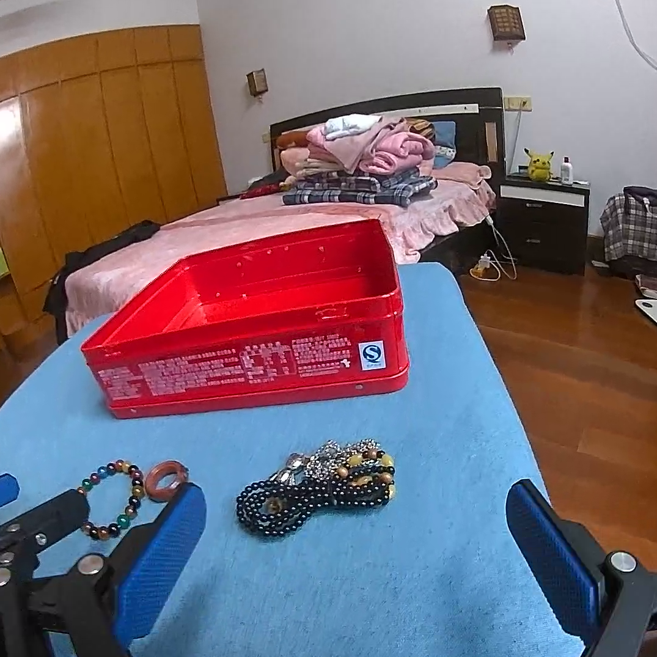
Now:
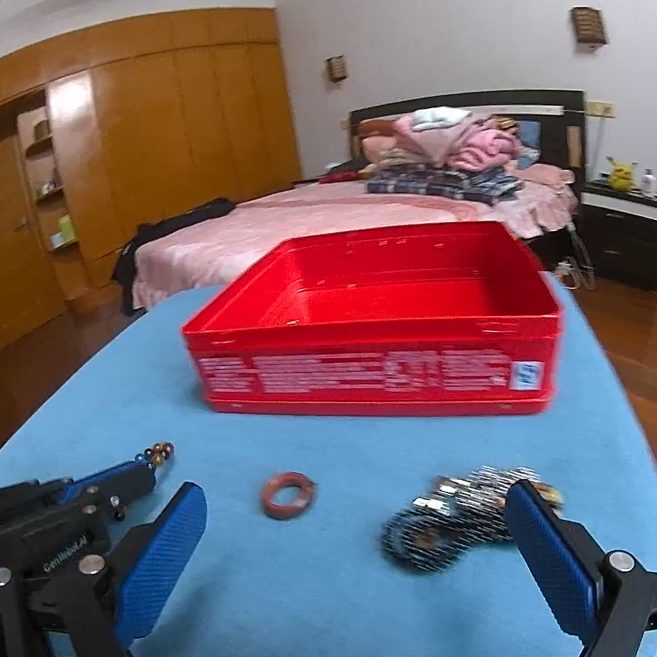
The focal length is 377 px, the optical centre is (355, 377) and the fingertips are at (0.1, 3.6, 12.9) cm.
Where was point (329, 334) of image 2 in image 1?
[192, 337]
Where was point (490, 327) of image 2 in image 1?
[328, 314]
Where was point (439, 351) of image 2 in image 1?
[287, 341]
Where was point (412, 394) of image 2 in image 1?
[271, 384]
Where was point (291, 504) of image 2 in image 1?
[167, 488]
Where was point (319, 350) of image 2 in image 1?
[186, 352]
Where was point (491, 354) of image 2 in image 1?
[333, 338]
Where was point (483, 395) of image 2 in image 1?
[335, 378]
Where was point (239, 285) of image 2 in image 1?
[137, 303]
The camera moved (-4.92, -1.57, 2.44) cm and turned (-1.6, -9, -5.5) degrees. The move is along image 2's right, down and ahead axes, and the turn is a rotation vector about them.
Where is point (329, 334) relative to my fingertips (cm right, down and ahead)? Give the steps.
Match in image 1: (192, 337)
Lens distortion: too large to triangulate
Depth ≈ 20.7 cm
Right of the camera = (x - centre x) * depth / focal length = (329 - 355) * 20.7 / 377 = -1.4 cm
Down from the camera = (y - centre y) * depth / focal length = (334 - 377) * 20.7 / 377 = -2.4 cm
From the fingertips = (right, down, depth) - fingertips = (-1.4, -2.4, 20.7) - (0.1, 3.6, 12.9) = (-1.5, -6.0, 7.8) cm
Would closing now pinch that exact spot? no
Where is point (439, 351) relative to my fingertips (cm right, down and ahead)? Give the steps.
Match in image 1: (287, 341)
Lens distortion: small
With the camera's turn undone = (287, 341) rotated by (1.6, 9, 5.5) degrees = (351, 327)
Disparity in x = 351 - 439 = -88 px
Pixels from centre = 351 - 355 = -4 px
Depth = (focal length * move right - pixels from centre * move ahead) / disparity = (377 * (-4.92) - (-4) * 2.44) / (-88) = (-1854.84 - (-9.76)) / (-88) = -1845.08 / (-88) = 21.0 cm
Right of the camera = (x - centre x) * depth / focal length = (439 - 355) * 21.0 / 377 = 4.7 cm
Down from the camera = (y - centre y) * depth / focal length = (351 - 377) * 21.0 / 377 = -1.4 cm
From the fingertips = (right, down, depth) - fingertips = (4.7, -1.4, 21.0) - (0.1, 3.6, 12.9) = (4.6, -5.0, 8.1) cm
Would closing now pinch that exact spot? no
